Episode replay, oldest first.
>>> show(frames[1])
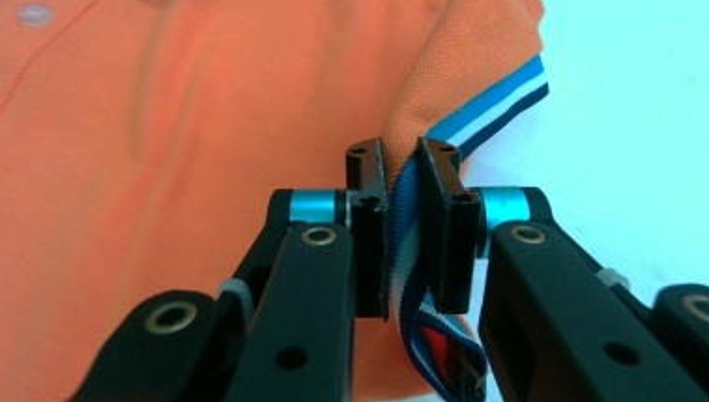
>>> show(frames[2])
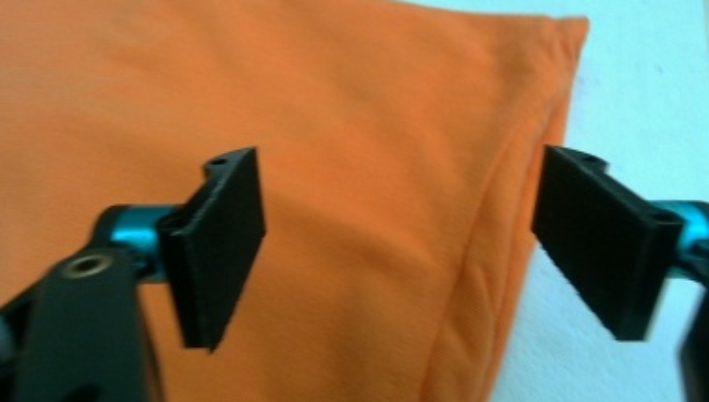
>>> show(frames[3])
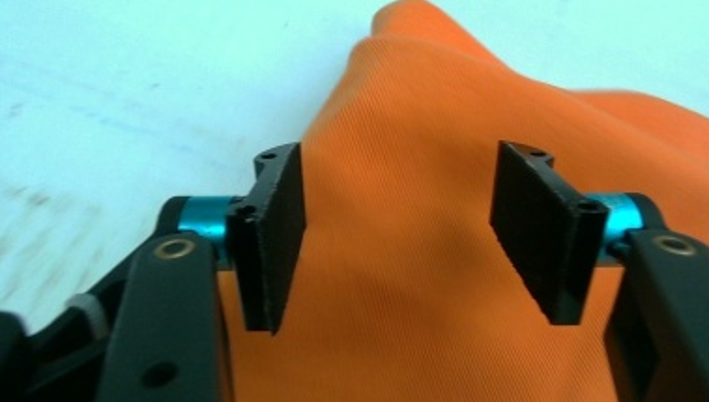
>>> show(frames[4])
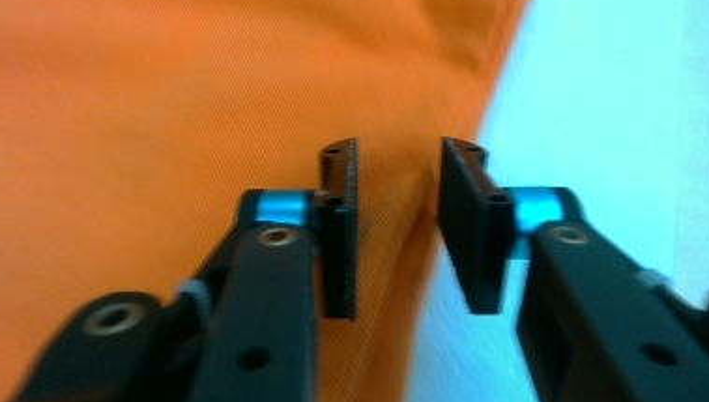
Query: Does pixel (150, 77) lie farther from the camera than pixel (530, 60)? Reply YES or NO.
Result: NO.
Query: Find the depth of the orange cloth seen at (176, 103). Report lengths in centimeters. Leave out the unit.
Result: 12.2
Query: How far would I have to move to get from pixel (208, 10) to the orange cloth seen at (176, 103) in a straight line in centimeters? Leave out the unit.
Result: 3.7
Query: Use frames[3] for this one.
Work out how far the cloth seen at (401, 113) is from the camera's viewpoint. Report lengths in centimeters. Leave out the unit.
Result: 12.5
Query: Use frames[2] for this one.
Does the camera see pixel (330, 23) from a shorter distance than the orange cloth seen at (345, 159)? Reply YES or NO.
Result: NO.
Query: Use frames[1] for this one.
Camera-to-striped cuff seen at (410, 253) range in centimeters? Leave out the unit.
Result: 11.0
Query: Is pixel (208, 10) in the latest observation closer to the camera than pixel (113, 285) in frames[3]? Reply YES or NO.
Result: NO.
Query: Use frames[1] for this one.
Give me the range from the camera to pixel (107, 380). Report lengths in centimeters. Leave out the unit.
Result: 5.0
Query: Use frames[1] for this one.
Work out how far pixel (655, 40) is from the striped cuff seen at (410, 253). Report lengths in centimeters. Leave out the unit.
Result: 17.1
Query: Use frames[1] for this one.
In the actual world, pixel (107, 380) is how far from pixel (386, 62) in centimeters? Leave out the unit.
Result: 15.8
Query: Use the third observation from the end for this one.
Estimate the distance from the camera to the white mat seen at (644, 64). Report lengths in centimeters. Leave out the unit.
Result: 20.9
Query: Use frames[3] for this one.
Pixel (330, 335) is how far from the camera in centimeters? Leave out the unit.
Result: 13.2
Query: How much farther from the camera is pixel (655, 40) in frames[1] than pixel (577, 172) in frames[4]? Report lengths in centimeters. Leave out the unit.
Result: 4.8
